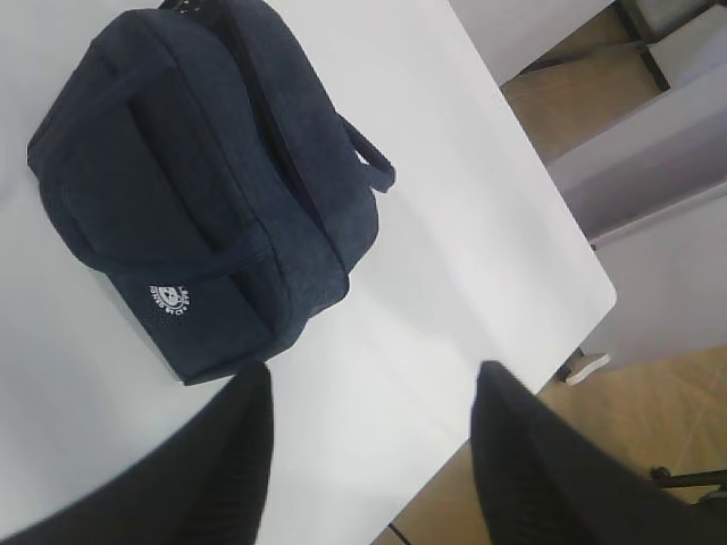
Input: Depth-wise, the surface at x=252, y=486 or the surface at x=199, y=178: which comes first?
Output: surface at x=252, y=486
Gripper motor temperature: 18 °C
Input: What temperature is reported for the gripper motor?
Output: 18 °C
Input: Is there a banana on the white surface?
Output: No, there is no banana on the white surface.
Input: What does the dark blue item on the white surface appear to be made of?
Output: Fabric
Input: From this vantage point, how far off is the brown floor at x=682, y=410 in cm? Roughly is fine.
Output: 227
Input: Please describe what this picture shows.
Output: A folded dark navy fabric item with a small white emblem lies on a white surface, with two dark gripper fingers at the bottom edge and a brown floor visible to the right.
